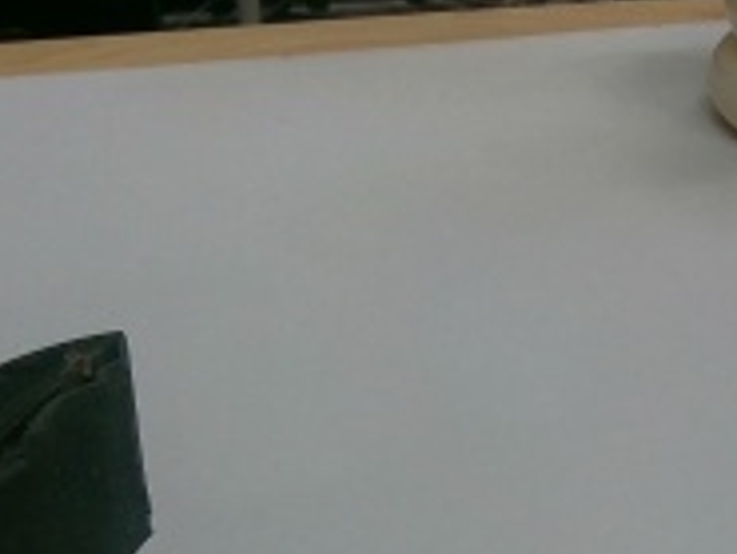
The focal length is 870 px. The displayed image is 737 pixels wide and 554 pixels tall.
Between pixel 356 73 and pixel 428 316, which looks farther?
pixel 356 73

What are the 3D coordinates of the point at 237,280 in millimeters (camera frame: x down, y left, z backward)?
(2, 38, -269)

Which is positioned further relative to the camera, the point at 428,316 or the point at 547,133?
the point at 547,133

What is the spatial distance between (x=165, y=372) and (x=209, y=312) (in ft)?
0.086

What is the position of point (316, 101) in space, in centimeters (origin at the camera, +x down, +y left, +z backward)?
(-7.2, 2.0, -37.3)

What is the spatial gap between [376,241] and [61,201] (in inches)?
4.21

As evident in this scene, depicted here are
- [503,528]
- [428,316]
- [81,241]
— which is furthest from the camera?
[81,241]

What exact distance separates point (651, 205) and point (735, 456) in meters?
0.123

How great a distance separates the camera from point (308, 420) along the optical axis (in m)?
0.220

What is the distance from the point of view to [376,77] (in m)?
0.395

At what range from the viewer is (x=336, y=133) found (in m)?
0.348

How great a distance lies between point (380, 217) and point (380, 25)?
240mm

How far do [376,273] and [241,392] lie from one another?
0.063 m

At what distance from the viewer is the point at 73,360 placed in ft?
0.272

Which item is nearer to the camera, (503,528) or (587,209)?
(503,528)

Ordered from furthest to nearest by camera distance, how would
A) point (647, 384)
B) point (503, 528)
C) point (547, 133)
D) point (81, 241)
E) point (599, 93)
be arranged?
point (599, 93) → point (547, 133) → point (81, 241) → point (647, 384) → point (503, 528)

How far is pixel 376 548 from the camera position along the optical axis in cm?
18.7

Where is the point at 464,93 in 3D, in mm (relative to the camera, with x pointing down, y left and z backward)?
(-80, -43, -382)

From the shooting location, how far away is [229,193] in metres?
0.312

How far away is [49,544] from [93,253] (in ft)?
0.714

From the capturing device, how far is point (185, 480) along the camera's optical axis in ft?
0.672

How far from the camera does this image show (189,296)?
0.864 feet

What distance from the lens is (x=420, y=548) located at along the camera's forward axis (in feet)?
0.612
